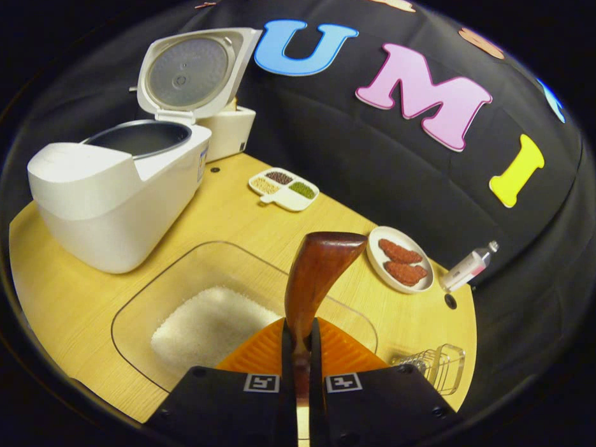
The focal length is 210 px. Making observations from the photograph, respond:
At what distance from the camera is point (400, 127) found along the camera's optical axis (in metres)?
0.473

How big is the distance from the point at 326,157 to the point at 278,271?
1.488 feet

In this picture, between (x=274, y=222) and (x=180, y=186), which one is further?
(x=274, y=222)

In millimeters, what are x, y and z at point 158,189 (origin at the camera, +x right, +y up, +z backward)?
(-175, 50, -211)

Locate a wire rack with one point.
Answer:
[433,365]

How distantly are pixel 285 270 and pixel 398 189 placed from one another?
0.466m

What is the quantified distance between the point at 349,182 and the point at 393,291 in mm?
407

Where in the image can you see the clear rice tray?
(146, 296)

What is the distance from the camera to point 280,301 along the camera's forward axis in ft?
0.907

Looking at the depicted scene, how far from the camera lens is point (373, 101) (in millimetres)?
460

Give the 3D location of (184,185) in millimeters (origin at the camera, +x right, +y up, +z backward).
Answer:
(-179, 68, -283)

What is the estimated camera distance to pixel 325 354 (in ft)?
0.292

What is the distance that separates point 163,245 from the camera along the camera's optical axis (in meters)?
0.276

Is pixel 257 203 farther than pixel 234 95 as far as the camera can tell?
Yes

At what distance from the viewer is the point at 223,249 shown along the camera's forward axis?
1.038 feet

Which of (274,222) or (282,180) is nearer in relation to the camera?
(274,222)

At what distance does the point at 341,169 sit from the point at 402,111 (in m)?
0.288

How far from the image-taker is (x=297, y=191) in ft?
1.691

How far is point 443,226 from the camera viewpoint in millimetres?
570
